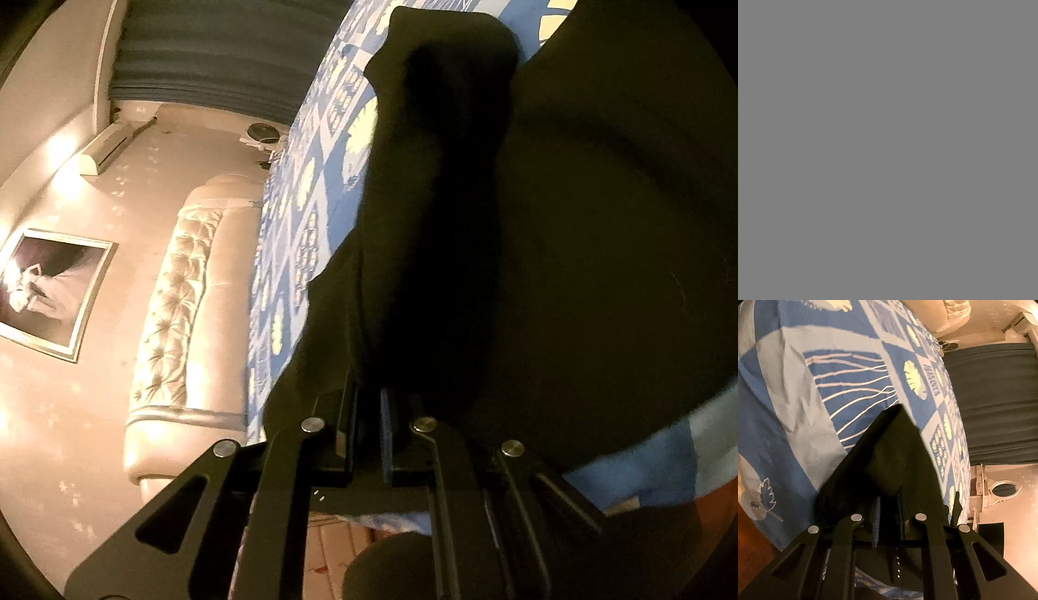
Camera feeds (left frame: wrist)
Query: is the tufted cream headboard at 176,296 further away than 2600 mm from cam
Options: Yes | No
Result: No
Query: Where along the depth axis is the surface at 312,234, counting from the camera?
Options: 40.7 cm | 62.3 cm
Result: 40.7 cm
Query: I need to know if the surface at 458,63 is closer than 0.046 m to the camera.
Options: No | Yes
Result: No
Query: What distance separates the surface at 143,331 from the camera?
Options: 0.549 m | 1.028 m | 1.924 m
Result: 1.028 m
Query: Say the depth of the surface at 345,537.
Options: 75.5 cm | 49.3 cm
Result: 75.5 cm
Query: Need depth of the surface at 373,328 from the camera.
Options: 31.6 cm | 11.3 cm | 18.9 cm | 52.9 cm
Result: 11.3 cm
